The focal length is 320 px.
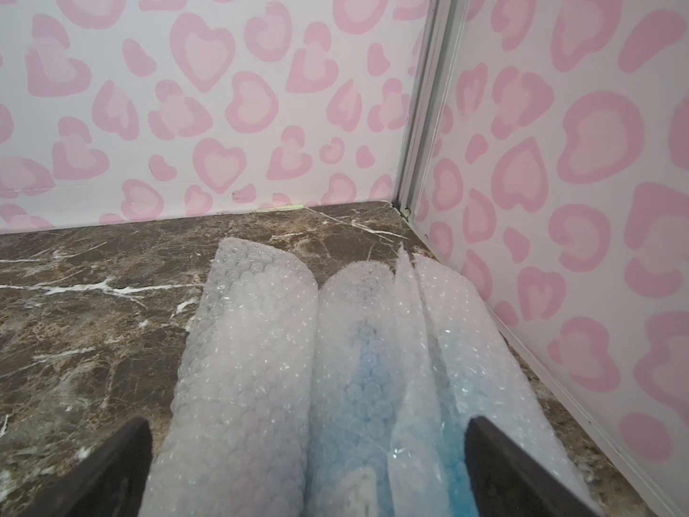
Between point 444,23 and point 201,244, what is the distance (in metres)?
0.41

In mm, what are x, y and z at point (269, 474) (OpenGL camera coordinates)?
(-35, -93, -146)

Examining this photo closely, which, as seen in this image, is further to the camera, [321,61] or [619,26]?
[321,61]

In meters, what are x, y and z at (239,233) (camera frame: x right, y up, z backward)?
(-0.140, 0.030, -0.406)

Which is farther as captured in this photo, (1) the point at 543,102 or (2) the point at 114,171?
(2) the point at 114,171

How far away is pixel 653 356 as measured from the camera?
0.940 feet

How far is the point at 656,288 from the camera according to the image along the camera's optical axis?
0.917 feet

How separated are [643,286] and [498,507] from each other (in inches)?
11.23

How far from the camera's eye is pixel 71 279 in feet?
1.01

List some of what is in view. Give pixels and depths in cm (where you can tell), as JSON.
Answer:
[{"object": "bubble wrap", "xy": [247, 362], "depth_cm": 17.5}, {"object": "blue bottle", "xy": [367, 357]}]

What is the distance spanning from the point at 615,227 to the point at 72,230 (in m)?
0.58

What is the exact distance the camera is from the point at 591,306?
325mm

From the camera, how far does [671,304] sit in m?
0.27

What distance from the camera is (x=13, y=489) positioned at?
173mm

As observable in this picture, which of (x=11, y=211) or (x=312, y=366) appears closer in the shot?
(x=312, y=366)

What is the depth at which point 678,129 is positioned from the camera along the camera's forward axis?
0.26 metres

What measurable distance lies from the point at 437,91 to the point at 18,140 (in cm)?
54.8

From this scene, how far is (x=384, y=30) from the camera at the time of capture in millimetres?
423
